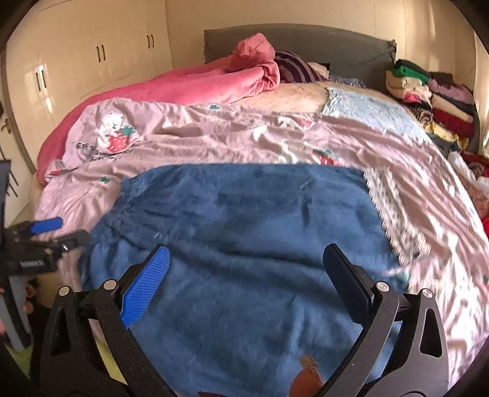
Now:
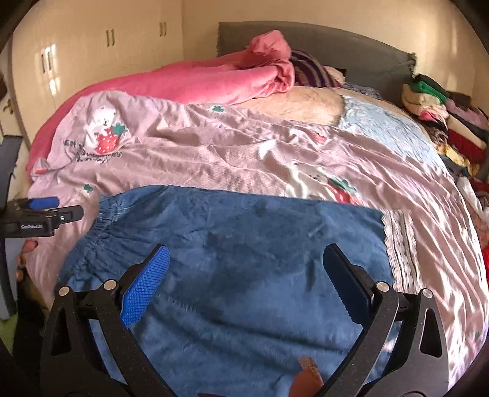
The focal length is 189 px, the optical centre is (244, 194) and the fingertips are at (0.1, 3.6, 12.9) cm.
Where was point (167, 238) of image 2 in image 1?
[185, 199]
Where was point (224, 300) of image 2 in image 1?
[237, 234]
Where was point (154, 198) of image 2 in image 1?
[171, 173]
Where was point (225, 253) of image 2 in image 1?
[234, 205]
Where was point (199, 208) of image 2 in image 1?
[210, 176]
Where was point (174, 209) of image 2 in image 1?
[189, 179]
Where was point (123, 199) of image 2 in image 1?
[143, 179]
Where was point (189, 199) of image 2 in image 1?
[201, 171]
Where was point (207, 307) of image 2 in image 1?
[224, 242]
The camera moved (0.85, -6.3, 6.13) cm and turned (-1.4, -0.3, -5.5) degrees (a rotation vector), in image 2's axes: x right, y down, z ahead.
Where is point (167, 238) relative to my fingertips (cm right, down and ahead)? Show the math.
Match in image 1: (185, 199)
Lens distortion: too large to triangulate
Depth ≈ 21.9 cm
Right of the camera ≈ -9.6 cm
Down from the camera ≈ 5.6 cm
Offset = (right, down, depth) − fingertips = (-9.6, 5.6, 21.9) − (0.1, 3.6, 12.9) = (-9.7, 2.0, 9.0) cm
Between the fingers? no
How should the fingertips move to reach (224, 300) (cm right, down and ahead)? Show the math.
Match in image 1: (237, 234)
Lens distortion: too large to triangulate
Depth ≈ 16.7 cm
Right of the camera ≈ -2.0 cm
Down from the camera ≈ 10.6 cm
Offset = (right, down, depth) − fingertips = (-2.0, 10.6, 16.7) − (0.1, 3.6, 12.9) = (-2.1, 7.0, 3.8) cm
Between the fingers? no
